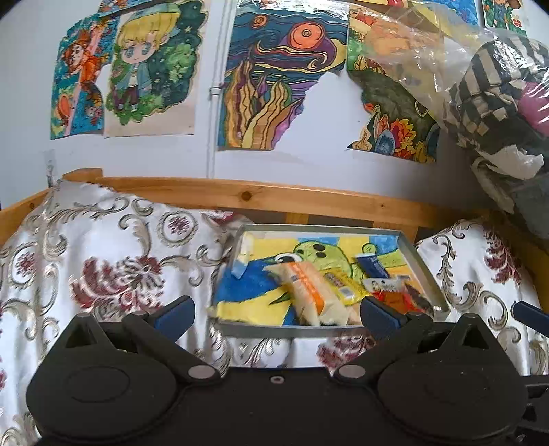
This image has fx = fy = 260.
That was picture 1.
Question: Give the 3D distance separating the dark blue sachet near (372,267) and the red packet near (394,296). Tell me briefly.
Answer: Straight line: 9.2 cm.

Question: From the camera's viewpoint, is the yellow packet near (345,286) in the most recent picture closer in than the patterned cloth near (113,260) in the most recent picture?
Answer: No

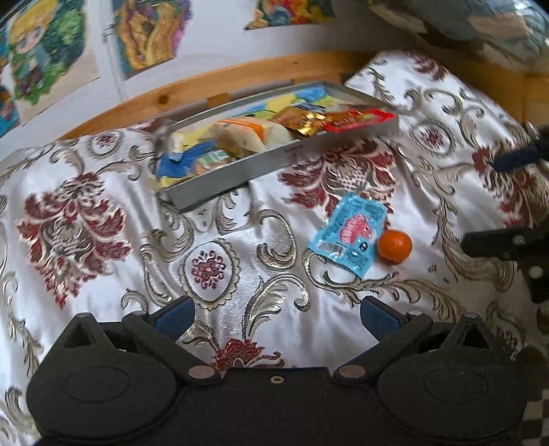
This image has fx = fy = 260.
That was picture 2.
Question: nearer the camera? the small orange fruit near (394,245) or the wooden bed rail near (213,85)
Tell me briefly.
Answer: The small orange fruit.

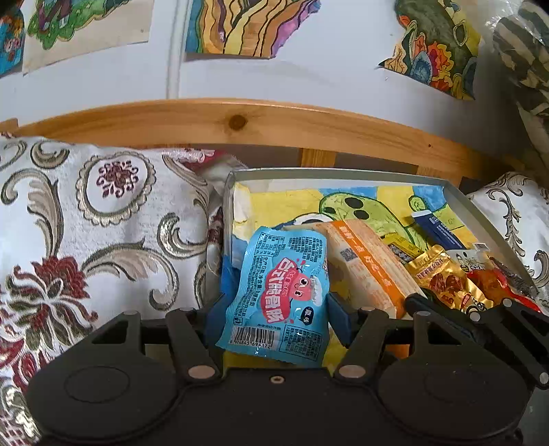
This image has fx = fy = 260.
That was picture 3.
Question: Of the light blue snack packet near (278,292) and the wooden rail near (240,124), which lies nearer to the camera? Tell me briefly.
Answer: It looks like the light blue snack packet is nearer.

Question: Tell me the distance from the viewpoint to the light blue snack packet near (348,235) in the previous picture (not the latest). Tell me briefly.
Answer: Roughly 25.3 cm from the viewpoint.

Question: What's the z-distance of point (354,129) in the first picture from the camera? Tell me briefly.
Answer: It's 50.9 cm away.

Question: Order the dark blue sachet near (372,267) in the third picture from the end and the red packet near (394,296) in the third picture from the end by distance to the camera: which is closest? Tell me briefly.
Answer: The red packet is closest.

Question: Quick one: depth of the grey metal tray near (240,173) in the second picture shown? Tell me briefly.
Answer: It's about 30.3 cm away.

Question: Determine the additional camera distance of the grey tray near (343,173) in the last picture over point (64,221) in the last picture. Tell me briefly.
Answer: About 19.5 cm further away.

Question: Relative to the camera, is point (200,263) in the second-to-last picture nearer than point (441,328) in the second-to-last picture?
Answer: No

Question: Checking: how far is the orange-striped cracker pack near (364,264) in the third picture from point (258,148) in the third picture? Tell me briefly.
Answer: It's about 19.2 cm.

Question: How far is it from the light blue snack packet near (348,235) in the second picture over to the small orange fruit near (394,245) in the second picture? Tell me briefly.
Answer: Straight line: 4.9 cm.

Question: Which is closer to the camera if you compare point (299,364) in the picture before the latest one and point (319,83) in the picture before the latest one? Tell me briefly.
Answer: That would be point (299,364) in the picture before the latest one.

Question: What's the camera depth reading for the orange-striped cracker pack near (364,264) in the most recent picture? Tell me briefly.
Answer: Roughly 17.6 cm.

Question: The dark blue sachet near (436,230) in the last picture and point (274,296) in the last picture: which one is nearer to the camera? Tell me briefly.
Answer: Closer: point (274,296) in the last picture

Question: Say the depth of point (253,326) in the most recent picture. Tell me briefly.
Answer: Looks like 13.2 cm.

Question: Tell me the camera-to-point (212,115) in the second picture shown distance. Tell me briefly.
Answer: Close to 46.2 cm.

